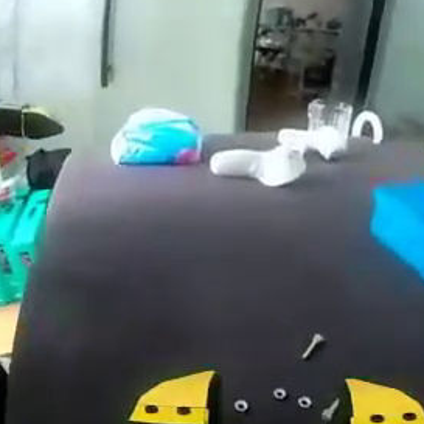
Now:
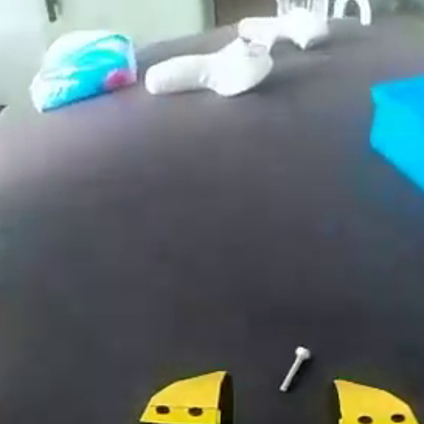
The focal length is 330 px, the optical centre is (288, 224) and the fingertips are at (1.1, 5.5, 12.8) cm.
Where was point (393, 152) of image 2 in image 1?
[386, 235]
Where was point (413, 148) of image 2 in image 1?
[401, 232]
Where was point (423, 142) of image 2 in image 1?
[409, 228]
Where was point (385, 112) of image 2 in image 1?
[383, 207]
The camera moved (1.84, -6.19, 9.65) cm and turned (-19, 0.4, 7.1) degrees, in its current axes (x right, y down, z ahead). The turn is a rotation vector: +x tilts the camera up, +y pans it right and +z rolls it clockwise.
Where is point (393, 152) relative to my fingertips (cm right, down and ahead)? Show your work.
In image 1: (386, 235)
Lens distortion: too large to triangulate
Depth by eye ~ 25.3 cm
Right of the camera ~ 8.5 cm
Down from the camera ~ -5.8 cm
From the fingertips = (right, down, depth) - fingertips = (8.5, -5.8, 25.3) - (1.1, 5.5, 12.8) = (7.4, -11.3, 12.5) cm
Between the fingers? no
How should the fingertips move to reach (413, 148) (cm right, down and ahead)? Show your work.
In image 1: (401, 232)
Lens distortion: too large to triangulate
Depth by eye ~ 23.2 cm
Right of the camera ~ 9.5 cm
Down from the camera ~ -5.7 cm
From the fingertips = (right, down, depth) - fingertips = (9.5, -5.7, 23.2) - (1.1, 5.5, 12.8) = (8.4, -11.2, 10.4) cm
Between the fingers? no
